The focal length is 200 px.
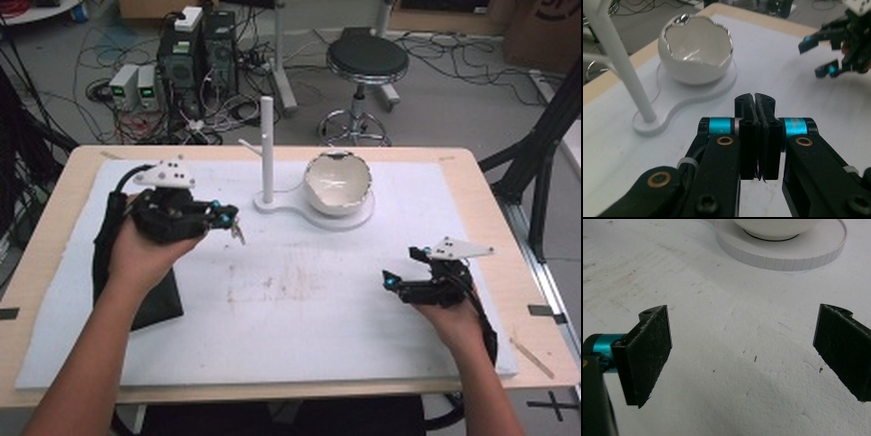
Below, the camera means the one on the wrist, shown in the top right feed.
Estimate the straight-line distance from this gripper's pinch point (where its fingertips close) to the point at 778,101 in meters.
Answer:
0.276

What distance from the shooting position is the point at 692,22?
14.50 inches

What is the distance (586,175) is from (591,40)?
180.3 centimetres

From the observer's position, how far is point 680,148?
31.1 centimetres

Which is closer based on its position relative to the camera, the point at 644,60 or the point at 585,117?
the point at 585,117

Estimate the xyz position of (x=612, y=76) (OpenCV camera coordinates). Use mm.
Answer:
(-256, -71, 446)

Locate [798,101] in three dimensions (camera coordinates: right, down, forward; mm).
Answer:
(139, -13, 374)

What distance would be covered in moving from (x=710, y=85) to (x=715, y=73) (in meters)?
0.043

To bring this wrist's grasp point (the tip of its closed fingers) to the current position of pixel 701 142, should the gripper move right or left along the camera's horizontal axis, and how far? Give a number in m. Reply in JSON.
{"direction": "left", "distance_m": 0.026}

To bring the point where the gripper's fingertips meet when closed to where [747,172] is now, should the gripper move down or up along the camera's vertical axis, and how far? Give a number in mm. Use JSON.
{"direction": "down", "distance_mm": 21}

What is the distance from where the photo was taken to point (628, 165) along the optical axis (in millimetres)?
295

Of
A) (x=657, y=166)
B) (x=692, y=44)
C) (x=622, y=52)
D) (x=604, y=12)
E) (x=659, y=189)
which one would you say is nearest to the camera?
(x=659, y=189)

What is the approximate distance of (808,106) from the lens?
366 millimetres

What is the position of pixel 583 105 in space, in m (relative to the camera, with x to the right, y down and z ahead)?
(-0.274, -0.006, 0.384)

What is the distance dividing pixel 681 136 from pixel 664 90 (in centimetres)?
10.3

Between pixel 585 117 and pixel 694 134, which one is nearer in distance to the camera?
pixel 694 134

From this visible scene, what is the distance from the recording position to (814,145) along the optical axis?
71 mm

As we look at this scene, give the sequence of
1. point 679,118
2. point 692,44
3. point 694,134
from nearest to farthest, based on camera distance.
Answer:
1. point 694,134
2. point 679,118
3. point 692,44

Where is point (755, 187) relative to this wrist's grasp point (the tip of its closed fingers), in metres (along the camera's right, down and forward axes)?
(0.025, 0.102, 0.157)

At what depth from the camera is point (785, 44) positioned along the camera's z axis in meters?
0.502

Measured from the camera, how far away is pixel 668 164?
0.295 m

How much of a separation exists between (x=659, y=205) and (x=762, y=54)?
0.462 meters

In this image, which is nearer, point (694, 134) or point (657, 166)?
point (657, 166)

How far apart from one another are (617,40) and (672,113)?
0.509 ft

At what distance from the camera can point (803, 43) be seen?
38.4 cm

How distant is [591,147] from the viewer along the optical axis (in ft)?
1.035

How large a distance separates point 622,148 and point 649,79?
0.154 meters
